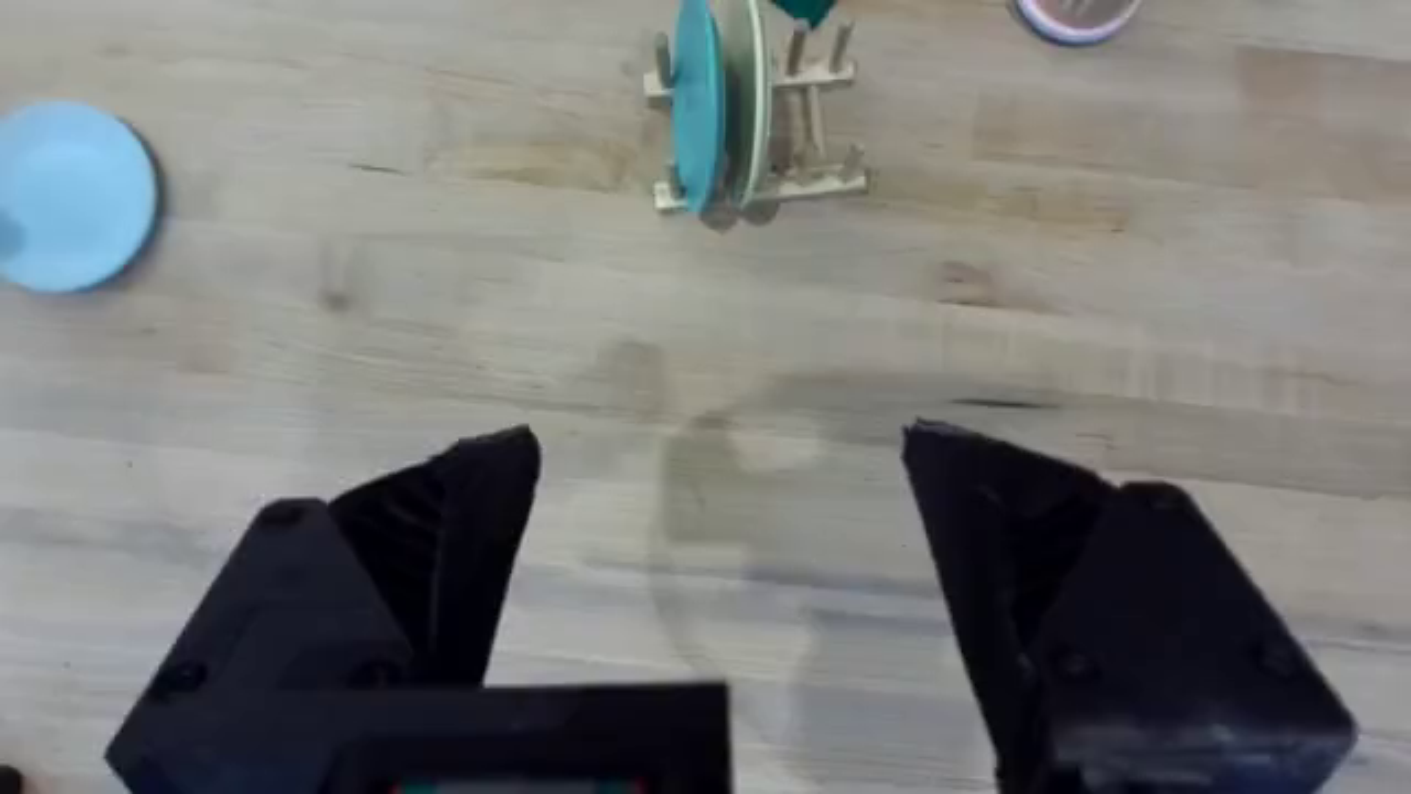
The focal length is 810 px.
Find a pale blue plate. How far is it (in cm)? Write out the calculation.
Position in the image: (71, 195)
Edge pixels: (82, 104), (82, 290)
Size in the image = 290 − 104 = 186 px
True size ≈ 11.3 cm
Depth = focal length × true size / size in the image = 810 × 11.3 / 186 = 49.2 cm
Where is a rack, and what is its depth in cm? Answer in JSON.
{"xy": [755, 129], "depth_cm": 38.5}
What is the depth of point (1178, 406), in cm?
48.9
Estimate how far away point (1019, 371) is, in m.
0.49
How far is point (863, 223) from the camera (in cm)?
49.3
